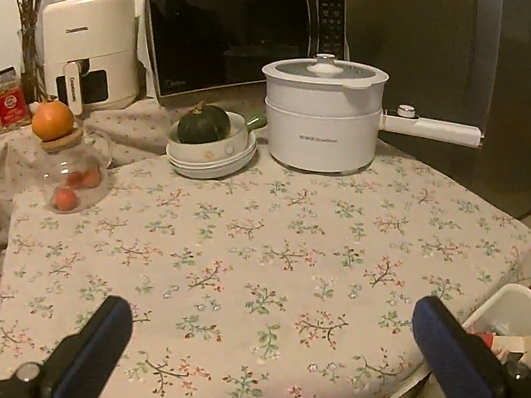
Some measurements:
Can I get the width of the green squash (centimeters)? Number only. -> 10.0
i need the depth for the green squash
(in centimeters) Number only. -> 57.4
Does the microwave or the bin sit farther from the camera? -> microwave
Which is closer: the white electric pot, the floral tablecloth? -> floral tablecloth
